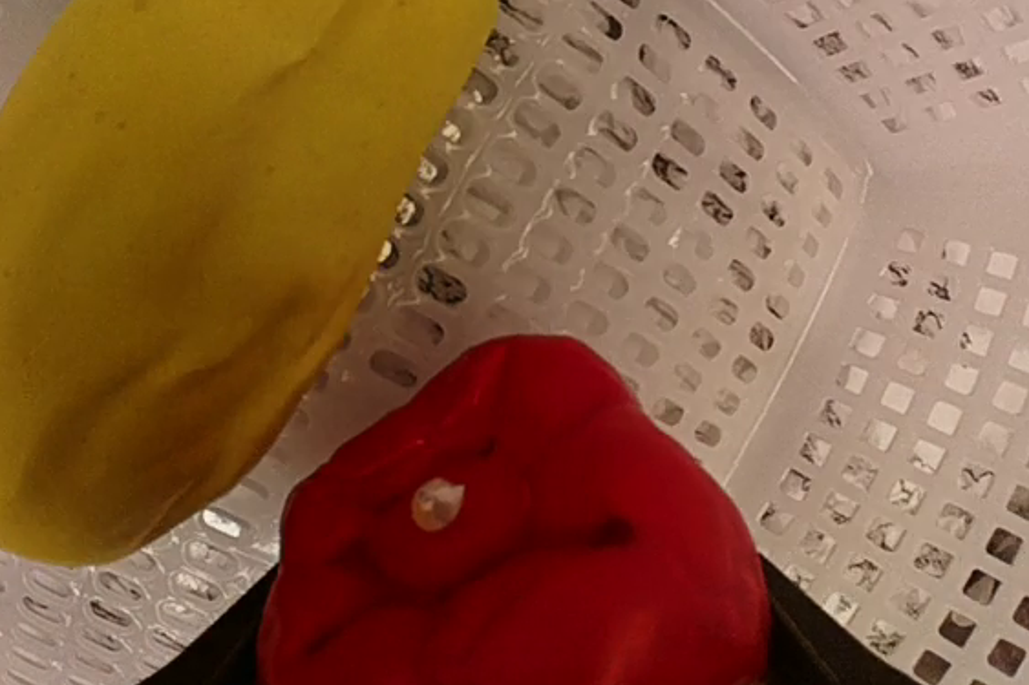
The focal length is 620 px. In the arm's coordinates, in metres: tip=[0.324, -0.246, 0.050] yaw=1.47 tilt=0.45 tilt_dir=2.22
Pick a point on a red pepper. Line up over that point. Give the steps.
Red pepper: at (523, 552)
Where the gripper would land: (462, 490)
Error right in the image ≈ -0.006 m (measured in the arm's xy plane; from this camera angle, the point appears right of the landing spot)
Error up in the image ≈ 0.022 m (measured in the arm's xy plane; from this camera angle, the point appears below the landing spot)
Image right, in the arm's axes = (cos(yaw), sin(yaw)) = (cos(1.47), sin(1.47)) = (0.101, 0.995)
Image up, in the arm's axes = (-sin(yaw), cos(yaw)) = (-0.995, 0.101)
Move = error right × image right + error up × image up = -0.006 × (0.101, 0.995) + 0.022 × (-0.995, 0.101) = (-0.022, -0.004) m
Target = tip + move = (0.324, -0.246) + (-0.022, -0.004) = (0.302, -0.250) m
Distance to move = √((-0.022)² + (-0.004)²) = 0.022 m
Lined up before moving (within 0.02 m)? 0.022 ≥ 0.02, so no
